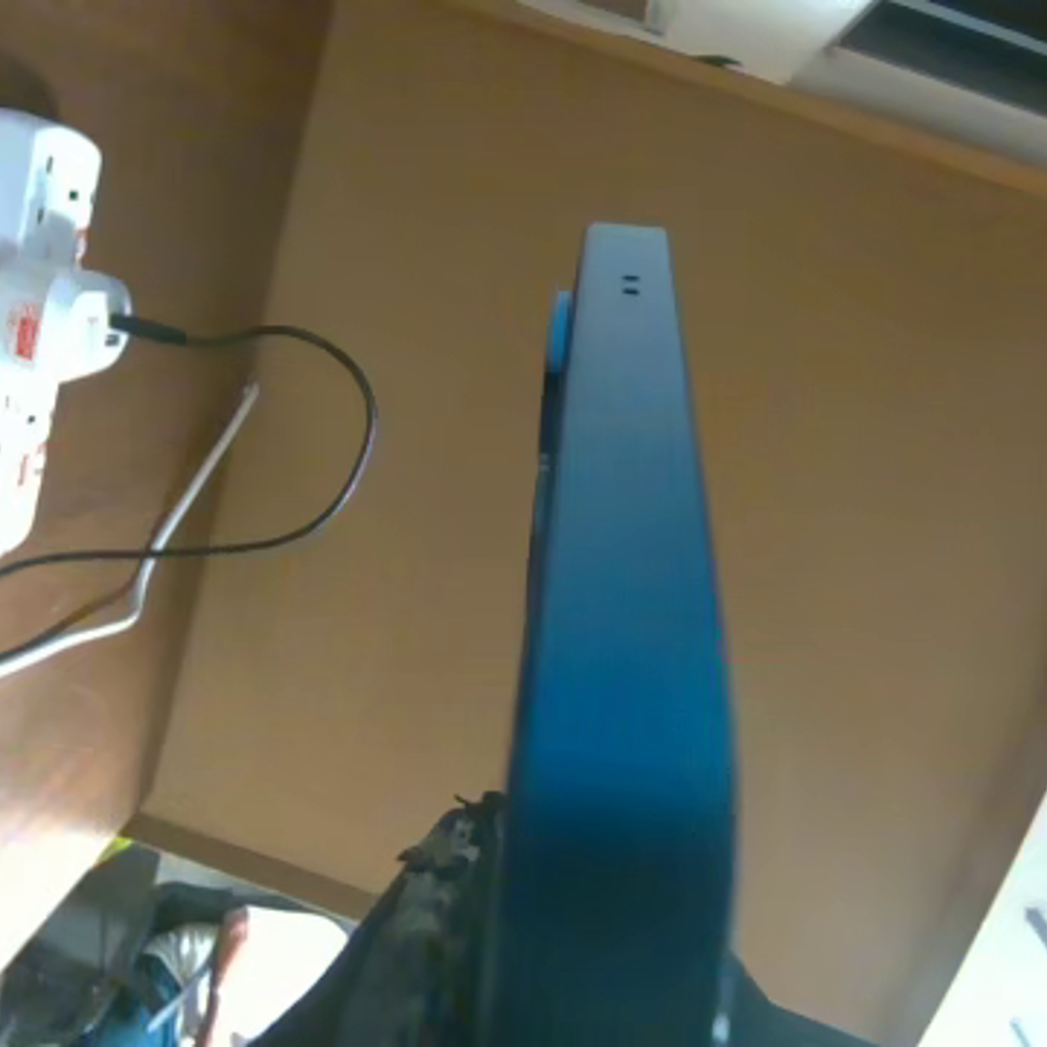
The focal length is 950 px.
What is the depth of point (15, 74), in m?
0.41
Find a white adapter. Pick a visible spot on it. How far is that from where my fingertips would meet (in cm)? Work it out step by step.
Where the fingertips would meet: pixel (549, 859), depth: about 9.5 cm
White adapter: pixel (30, 338), depth: about 39.8 cm
Ahead = object depth - fingertip depth = 39.8 - 9.5 = 30.3 cm
Right of the fingertips: about -22.3 cm
Down from the fingertips: about -11.3 cm
Total distance = sqrt(ahead^2 + right^2 + down^2) = sqrt(30.3^2 + (-22.3)^2 + (-11.3)^2) = 39.3 cm
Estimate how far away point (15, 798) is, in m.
0.64
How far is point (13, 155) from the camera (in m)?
0.40
